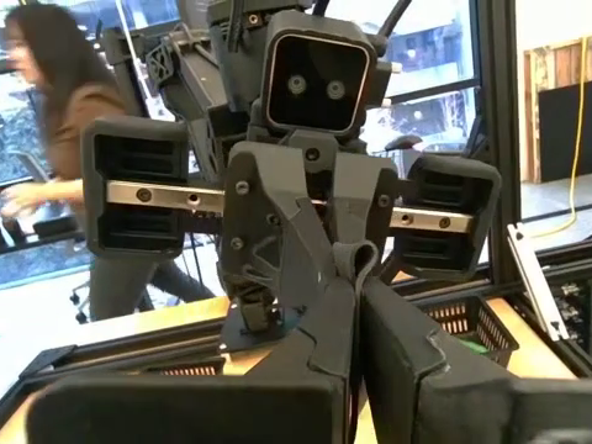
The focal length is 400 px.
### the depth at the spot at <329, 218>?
15.7 cm

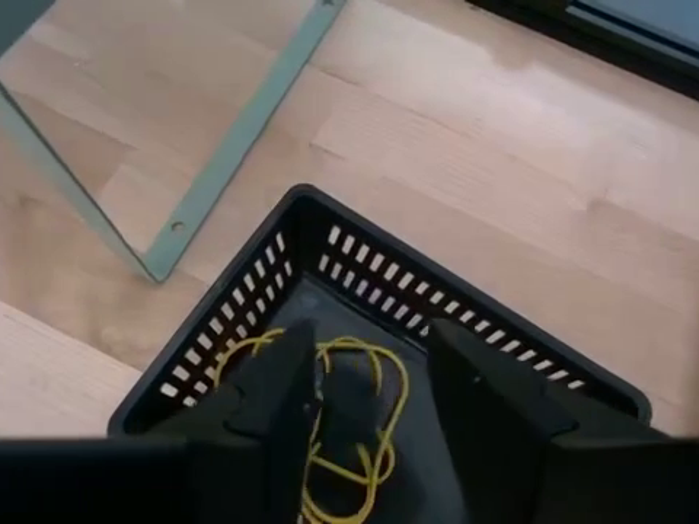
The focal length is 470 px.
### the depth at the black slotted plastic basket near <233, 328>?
18.7 cm

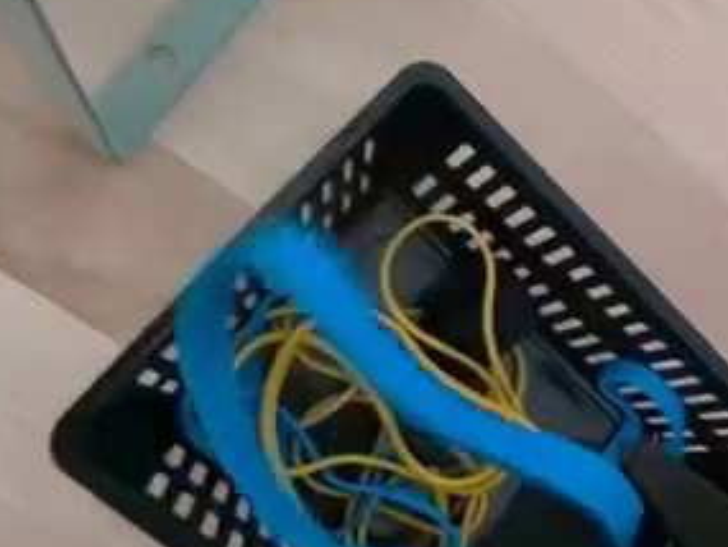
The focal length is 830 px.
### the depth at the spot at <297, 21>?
23.9 cm

